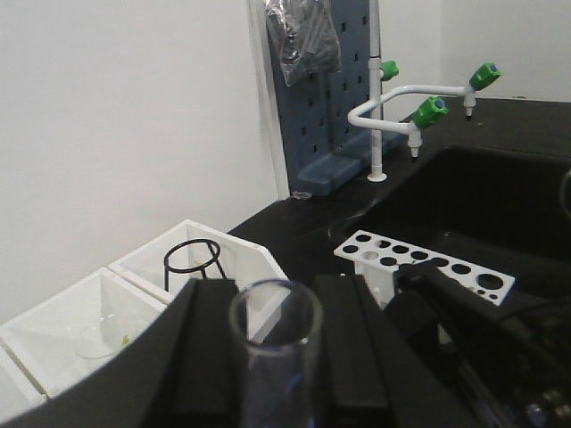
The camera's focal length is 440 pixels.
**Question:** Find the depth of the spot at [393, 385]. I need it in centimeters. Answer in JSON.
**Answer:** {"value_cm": 7.8}

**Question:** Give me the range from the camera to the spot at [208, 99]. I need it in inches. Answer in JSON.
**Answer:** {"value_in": 32.6}

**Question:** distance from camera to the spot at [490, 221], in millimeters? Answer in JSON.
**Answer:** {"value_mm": 1133}

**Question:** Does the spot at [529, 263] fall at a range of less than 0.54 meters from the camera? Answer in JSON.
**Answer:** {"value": false}

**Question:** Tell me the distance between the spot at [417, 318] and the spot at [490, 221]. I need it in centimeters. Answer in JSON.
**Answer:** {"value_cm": 103.6}

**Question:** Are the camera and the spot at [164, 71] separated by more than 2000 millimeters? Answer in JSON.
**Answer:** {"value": false}

